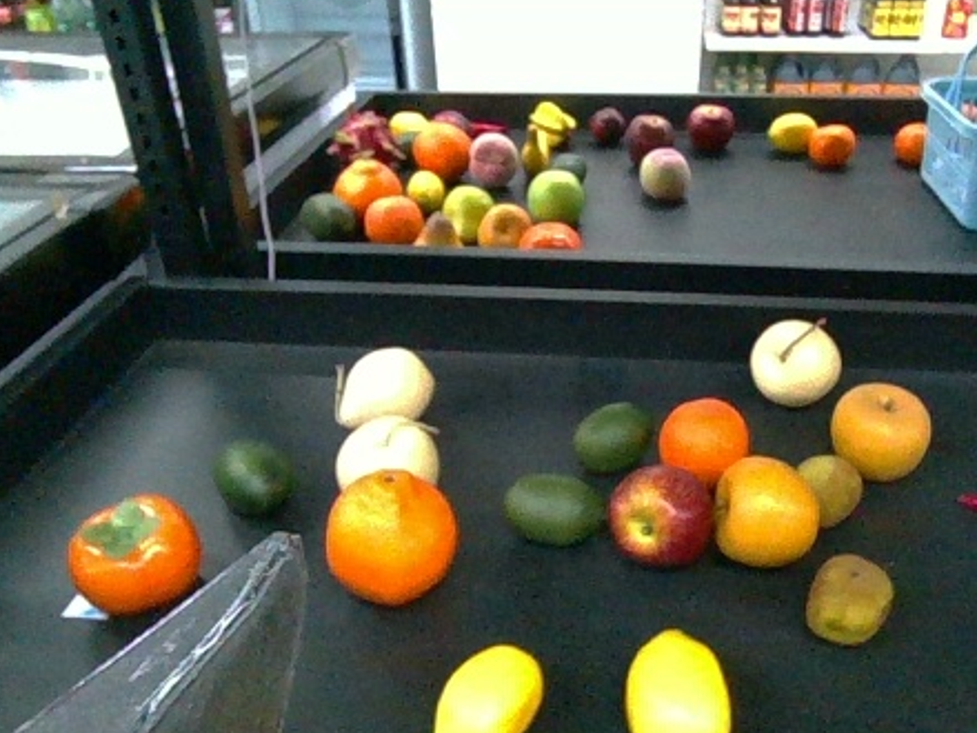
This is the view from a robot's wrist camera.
Passing an item from the spot of the persimmon to the spot of the red apple, which image direction does it move: left or right?
A: left
B: right
-> B
If the robot shifts sideways to the camera's right, does it go away from or toward the persimmon?
A: away from
B: toward
-> A
Would a gripper starting at the right edge of the image have less or more risk of hitting the red apple than one at the left edge?
A: less
B: more
-> B
